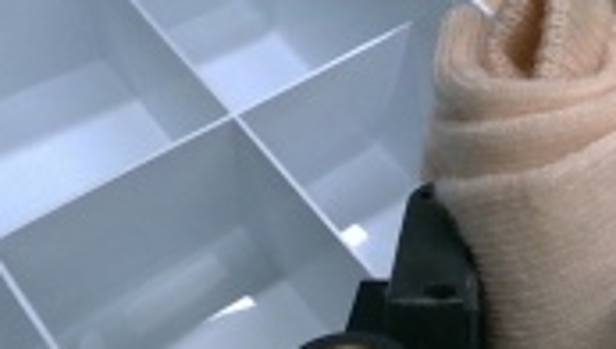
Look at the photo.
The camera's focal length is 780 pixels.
Prompt: Give the depth of the rolled peach-coloured sock at (x=567, y=211) relative to the camera. Tell me briefly.
Response: 7.7 centimetres from the camera.

Prompt: For this image, determine the depth of the surface at (x=40, y=62). Tell me briefly.
Response: About 26.3 centimetres.

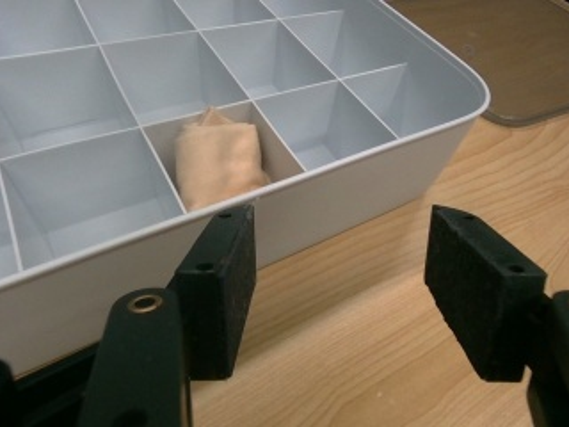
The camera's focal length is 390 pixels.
Prompt: Give the depth of the small folded beige cloth at (x=217, y=159) relative to the camera. Tell me briefly.
Response: 19.5 centimetres from the camera.

Prompt: For this image, determine the depth of the surface at (x=488, y=54). Tell me briefly.
Response: About 40.0 centimetres.

